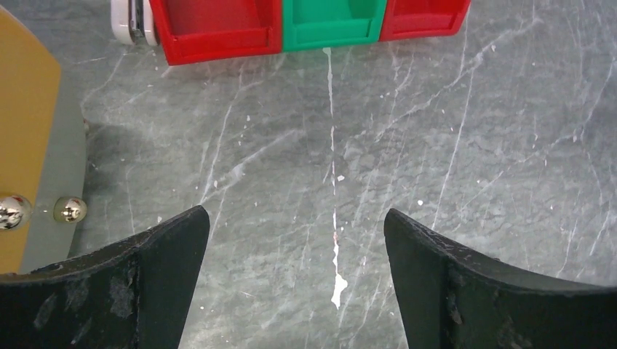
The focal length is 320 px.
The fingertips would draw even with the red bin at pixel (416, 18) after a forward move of 0.31 m.
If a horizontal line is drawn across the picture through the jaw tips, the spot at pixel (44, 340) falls below it.
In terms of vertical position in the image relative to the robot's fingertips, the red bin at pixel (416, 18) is further up.
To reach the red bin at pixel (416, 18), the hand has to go right.
